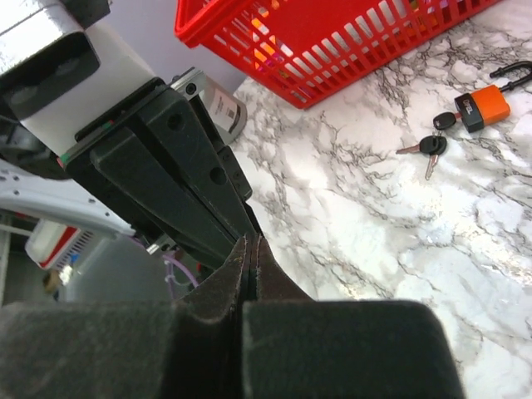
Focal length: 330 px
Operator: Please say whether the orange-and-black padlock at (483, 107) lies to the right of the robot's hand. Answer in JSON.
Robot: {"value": true}
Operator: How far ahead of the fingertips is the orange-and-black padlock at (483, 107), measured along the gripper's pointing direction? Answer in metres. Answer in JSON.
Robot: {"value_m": 0.223}
